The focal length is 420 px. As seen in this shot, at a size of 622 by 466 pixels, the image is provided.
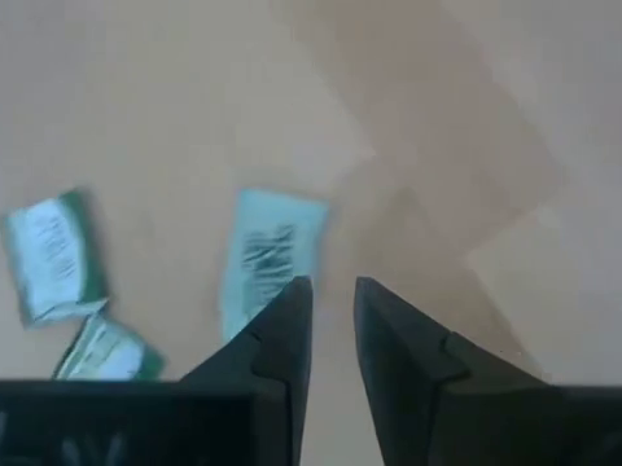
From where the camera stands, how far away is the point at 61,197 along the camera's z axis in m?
0.17

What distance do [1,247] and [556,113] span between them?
22.5 cm

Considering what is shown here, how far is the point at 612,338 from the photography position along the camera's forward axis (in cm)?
14.4

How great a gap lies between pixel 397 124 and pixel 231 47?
0.237 feet

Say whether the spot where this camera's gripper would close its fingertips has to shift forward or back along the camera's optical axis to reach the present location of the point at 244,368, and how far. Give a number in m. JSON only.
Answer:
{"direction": "back", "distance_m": 0.049}

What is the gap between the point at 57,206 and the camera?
17.1cm

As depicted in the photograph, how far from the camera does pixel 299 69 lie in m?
0.16

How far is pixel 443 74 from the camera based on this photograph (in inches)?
6.05

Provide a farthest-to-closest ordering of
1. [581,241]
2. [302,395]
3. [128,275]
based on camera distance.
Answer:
[128,275], [581,241], [302,395]

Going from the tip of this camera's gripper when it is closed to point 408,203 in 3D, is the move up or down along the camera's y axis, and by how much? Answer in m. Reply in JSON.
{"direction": "up", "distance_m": 0.028}

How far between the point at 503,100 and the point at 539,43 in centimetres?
2.3

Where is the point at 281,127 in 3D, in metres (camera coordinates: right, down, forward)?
(-0.011, -0.040, 0.161)

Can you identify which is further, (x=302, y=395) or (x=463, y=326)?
(x=463, y=326)

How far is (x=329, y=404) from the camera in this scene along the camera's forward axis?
0.15 metres

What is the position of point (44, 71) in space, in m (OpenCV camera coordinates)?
(-0.115, -0.070, 0.175)

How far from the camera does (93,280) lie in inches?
6.59

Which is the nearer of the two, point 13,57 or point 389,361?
point 389,361

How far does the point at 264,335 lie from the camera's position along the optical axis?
0.07 meters

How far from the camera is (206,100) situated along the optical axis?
16.5 cm

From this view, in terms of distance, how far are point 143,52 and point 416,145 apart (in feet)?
0.38

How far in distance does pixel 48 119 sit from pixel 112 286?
78 mm

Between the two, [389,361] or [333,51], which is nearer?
[389,361]

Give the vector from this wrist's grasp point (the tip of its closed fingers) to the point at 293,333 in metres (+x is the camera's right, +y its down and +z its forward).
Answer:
(-0.008, -0.001, -0.037)

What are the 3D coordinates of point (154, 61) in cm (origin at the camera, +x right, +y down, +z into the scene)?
(-6.4, -7.0, 16.8)

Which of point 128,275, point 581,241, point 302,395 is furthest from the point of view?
point 128,275

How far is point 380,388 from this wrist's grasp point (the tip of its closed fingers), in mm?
30

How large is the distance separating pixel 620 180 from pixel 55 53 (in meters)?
0.22
